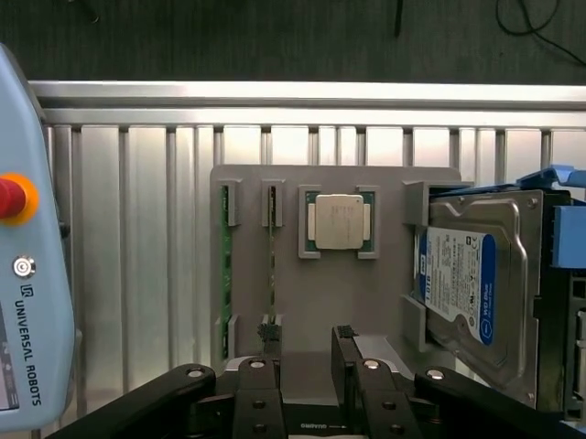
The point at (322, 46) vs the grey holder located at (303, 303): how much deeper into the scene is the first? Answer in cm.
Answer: The point at (322, 46) is farther by 85.2cm.
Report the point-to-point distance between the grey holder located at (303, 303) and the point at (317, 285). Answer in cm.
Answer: Somewhere around 1.8cm.
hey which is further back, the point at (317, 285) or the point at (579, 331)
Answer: The point at (317, 285) sits farther back.
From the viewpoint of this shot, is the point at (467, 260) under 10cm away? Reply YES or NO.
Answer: NO
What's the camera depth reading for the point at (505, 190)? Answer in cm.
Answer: Somewhere near 18.9cm.
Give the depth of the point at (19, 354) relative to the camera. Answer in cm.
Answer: I'd say 26.4cm.
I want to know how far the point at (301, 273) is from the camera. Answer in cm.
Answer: Roughly 29.8cm from the viewpoint.
